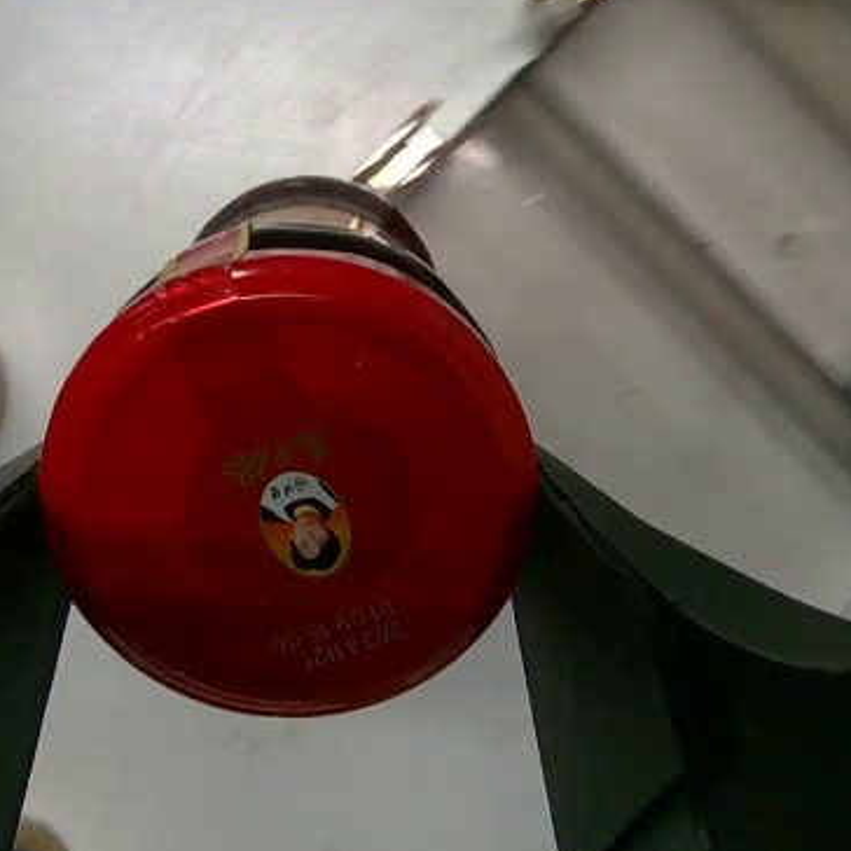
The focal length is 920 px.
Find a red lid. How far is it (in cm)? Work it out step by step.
Position in the image: (291, 471)
Endpoints: (54, 555), (522, 415)
Size in pixels = √((522 − 54)² + (555 − 415)²) = 488 px
Real size ≈ 6.4 cm
Depth = focal length × real size ÷ size in pixels = 920 × 6.4 ÷ 488 = 12.1 cm
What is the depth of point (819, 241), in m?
0.324
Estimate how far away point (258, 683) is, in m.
0.125
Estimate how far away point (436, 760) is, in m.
0.344
